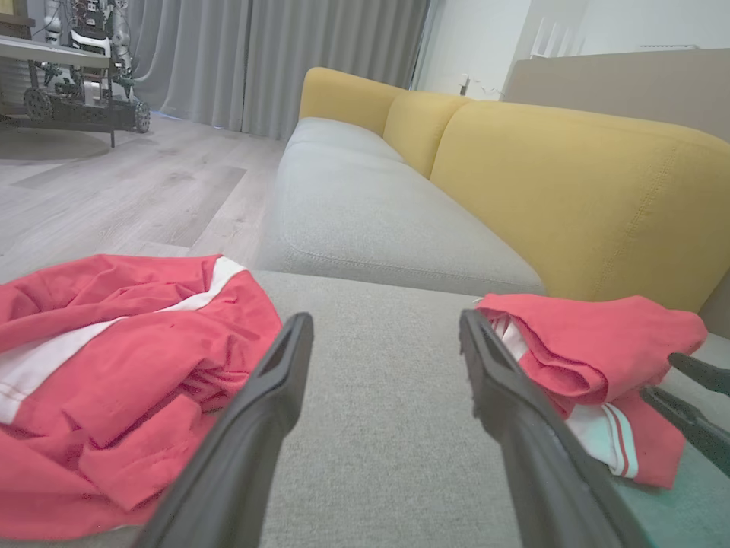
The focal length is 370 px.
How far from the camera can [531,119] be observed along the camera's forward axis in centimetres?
100.3

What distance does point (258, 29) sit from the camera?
3167 mm

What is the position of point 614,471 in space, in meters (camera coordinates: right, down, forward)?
(0.175, 0.139, 0.242)

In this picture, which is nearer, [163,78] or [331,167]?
[331,167]

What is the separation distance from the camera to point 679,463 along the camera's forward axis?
27.1 cm

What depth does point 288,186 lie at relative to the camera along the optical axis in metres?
0.91

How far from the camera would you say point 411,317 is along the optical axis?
0.40 meters

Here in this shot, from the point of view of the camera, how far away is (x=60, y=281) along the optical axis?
289 mm

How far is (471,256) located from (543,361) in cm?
45.0

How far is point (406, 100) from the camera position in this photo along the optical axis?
225.8 cm

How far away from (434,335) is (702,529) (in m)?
0.24

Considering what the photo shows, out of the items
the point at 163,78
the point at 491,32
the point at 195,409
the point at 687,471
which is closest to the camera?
the point at 195,409

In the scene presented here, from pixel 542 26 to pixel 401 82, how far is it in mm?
1975

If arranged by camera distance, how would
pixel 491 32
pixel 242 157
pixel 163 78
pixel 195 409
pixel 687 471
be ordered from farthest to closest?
1. pixel 163 78
2. pixel 242 157
3. pixel 491 32
4. pixel 687 471
5. pixel 195 409

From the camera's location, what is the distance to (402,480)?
21.9cm

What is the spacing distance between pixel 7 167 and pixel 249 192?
957mm

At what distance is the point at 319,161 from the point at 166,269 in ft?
2.84

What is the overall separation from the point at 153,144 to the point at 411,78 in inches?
89.93

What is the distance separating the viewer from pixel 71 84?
232.2 cm

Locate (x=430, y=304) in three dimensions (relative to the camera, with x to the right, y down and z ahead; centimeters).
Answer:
(7.8, 3.6, 44.1)

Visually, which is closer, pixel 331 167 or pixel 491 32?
pixel 331 167

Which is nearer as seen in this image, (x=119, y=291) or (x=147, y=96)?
(x=119, y=291)

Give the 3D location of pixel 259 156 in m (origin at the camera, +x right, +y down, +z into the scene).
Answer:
(-0.750, -0.839, 2.731)
